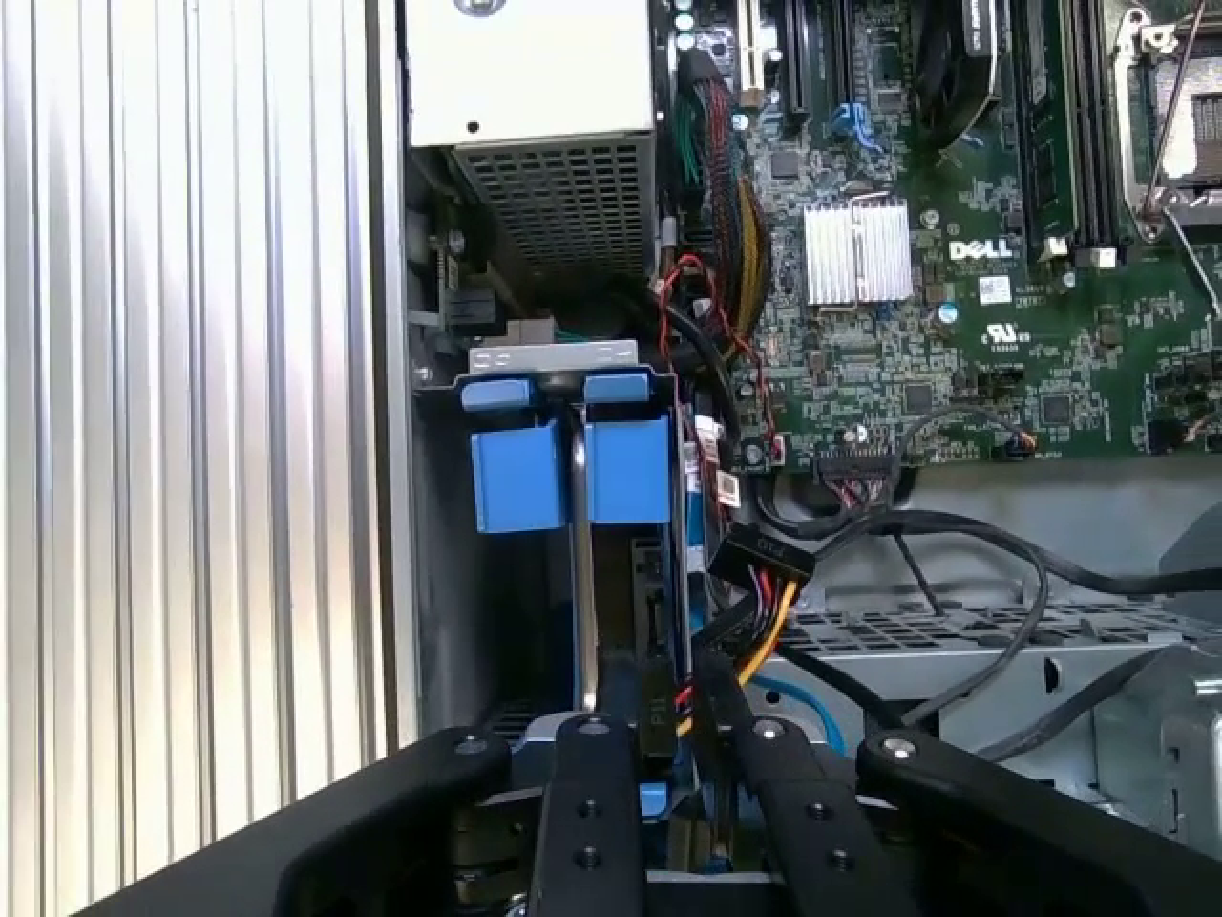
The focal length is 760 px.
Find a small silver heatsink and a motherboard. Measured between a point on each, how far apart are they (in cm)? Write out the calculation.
Small silver heatsink: pixel (860, 247), depth ≈ 32.2 cm
Motherboard: pixel (1089, 344), depth ≈ 32.3 cm
Difference in the image plane ≈ 10.8 cm
Depth difference = 32.3 − 32.2 = 0.1 cm
Straight-line distance = √(difference in the image plane² + depth difference²) = √(10.8² + 0.1²) = 10.8 cm
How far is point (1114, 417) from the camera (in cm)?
32.2
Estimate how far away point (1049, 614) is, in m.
0.288
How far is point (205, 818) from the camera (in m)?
0.364
